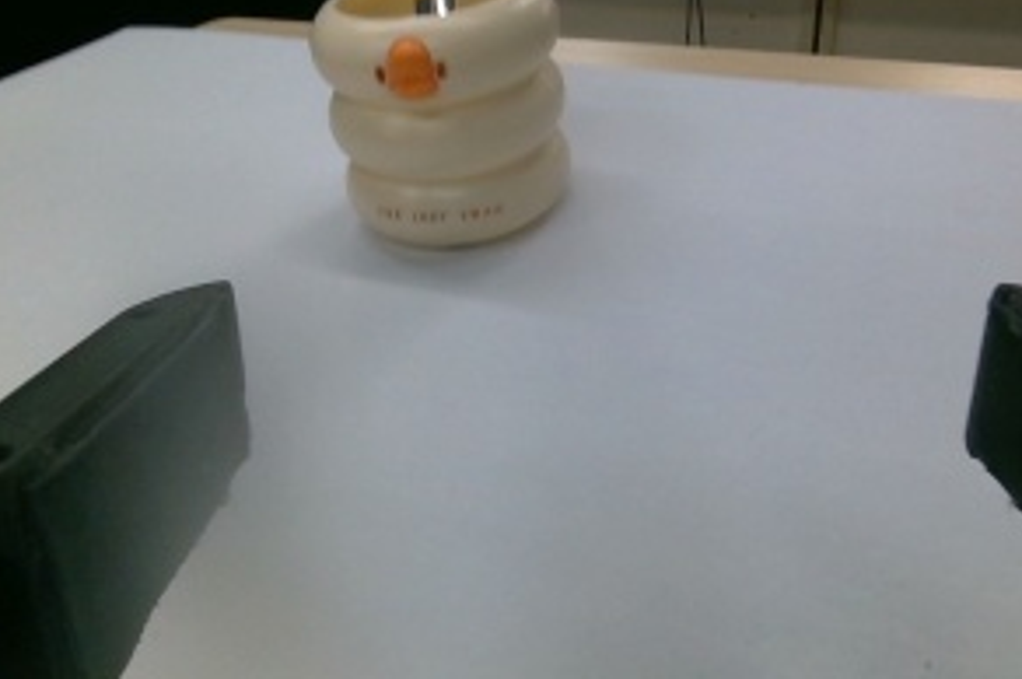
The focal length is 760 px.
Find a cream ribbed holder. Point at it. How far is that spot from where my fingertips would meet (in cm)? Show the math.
Where the fingertips would meet: at (597, 301), depth ≈ 11.2 cm
Cream ribbed holder: at (449, 85), depth ≈ 28.1 cm
Ahead = object depth - fingertip depth = 28.1 - 11.2 = 16.9 cm
Right of the fingertips ≈ -4.1 cm
Down from the fingertips ≈ -7.0 cm
Straight-line distance = √(ahead² + right² + down²) = √(16.9² + (-4.1)² + (-7.0)²) = 18.7 cm
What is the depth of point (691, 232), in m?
0.324
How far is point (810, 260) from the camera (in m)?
0.300
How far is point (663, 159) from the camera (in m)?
0.380
